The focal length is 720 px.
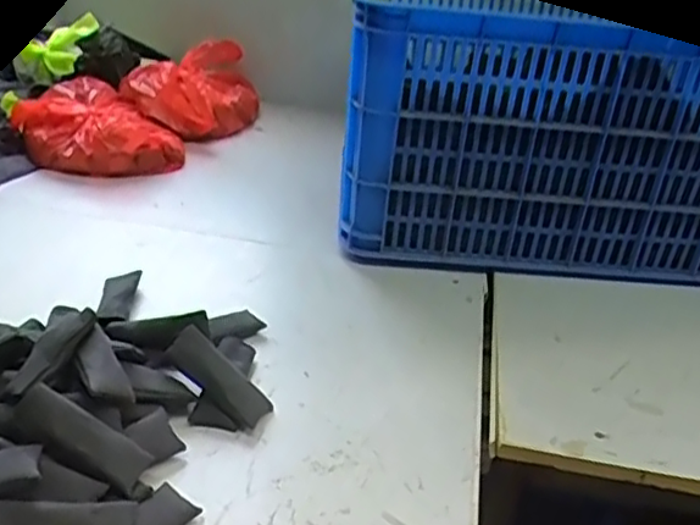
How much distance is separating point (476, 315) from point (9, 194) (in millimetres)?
661

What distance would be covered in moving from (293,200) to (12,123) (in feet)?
1.524

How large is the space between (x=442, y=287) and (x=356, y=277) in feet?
0.357

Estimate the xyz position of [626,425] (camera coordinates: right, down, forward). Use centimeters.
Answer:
(25.7, 15.1, 66.6)

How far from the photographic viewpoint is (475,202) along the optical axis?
84.6cm

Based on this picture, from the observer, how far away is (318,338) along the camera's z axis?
2.479ft

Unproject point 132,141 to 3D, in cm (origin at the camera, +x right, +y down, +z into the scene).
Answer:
(-32.3, -18.0, 106.2)

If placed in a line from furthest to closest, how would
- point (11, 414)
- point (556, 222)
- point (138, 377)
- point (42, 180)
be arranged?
point (42, 180)
point (556, 222)
point (138, 377)
point (11, 414)

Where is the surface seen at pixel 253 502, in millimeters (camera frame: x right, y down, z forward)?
(-77, 191, 571)

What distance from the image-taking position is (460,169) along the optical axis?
83.2cm

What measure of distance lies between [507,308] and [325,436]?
1.001 ft

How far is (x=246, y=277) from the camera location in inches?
33.33

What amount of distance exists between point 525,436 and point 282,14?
95.0 cm

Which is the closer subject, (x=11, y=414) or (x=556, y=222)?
(x=11, y=414)

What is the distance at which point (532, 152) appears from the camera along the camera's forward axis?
2.645 feet

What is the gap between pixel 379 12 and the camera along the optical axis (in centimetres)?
73.7

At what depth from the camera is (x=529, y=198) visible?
83.0 centimetres

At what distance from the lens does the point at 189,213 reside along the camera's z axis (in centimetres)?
100.3

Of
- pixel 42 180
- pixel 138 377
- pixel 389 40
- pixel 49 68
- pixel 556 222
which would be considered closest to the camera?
pixel 138 377

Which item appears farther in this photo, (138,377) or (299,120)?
(299,120)

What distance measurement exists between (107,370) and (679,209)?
646 millimetres

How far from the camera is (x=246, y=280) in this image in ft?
2.758

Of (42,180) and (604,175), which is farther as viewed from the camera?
(42,180)
